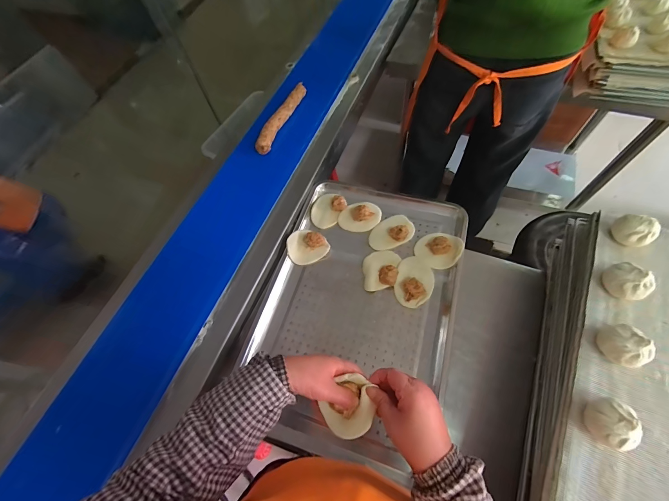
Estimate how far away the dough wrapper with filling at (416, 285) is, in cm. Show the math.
Edges: (414, 255), (414, 308)
True size ≈ 11.3 cm
Apparent size = 308 − 255 = 53 px
Focal length ≈ 290 px
Depth = focal length × true size / apparent size = 290 × 11.3 / 53 = 61.8 cm
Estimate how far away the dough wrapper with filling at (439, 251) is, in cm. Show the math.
Edges: (413, 249), (463, 249)
True size ≈ 11.4 cm
Apparent size = 463 − 413 = 50 px
Depth = focal length × true size / apparent size = 290 × 11.4 / 50 = 66.1 cm
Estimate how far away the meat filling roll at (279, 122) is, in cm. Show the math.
Edges: (302, 82), (257, 152)
True size ≈ 23.6 cm
Apparent size = √((302 − 257)² + (152 − 82)²) = 83 px
Depth = focal length × true size / apparent size = 290 × 23.6 / 83 = 82.5 cm
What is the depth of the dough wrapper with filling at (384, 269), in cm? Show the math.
Edges: (379, 250), (379, 290)
True size ≈ 8.8 cm
Apparent size = 290 − 250 = 40 px
Depth = focal length × true size / apparent size = 290 × 8.8 / 40 = 63.8 cm
